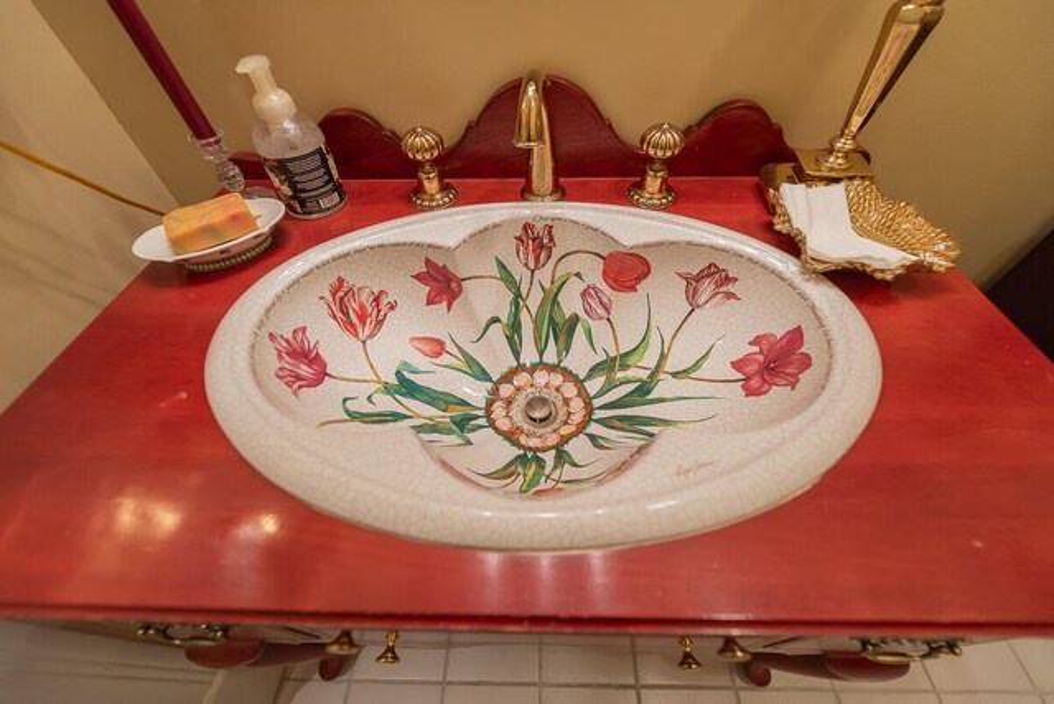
Prompt: Compare the depth of the red wooden backsplash at pixel (570, 140) and the gold rimmed soap dish at pixel (876, 229). Which is farther?
Response: red wooden backsplash

Prompt: Please report the distance between the lens and the folded white towel at pixel (835, 228). Report lengths in centimetres.
Response: 45.9

Prompt: delta depth the soap dispenser at pixel (292, 147) vs the surface at (149, 399)? Report lengths in centimetres.
Response: 8.9

Prompt: Depth of the surface at (547, 559) from the viewer? Report lengths in centimetres.
Response: 32.8

Prompt: At what distance from the camera does the surface at (81, 119) appear? Report lengths in centimetres.
Response: 54.3

Prompt: how far away is the surface at (763, 147) from the camera in this shot
Report lengths in centimetres.
Response: 54.2

Prompt: Tell me the distance between the surface at (547, 559) and the soap dispenser at pixel (292, 147). Report lengths in centimetres.
Response: 40.6

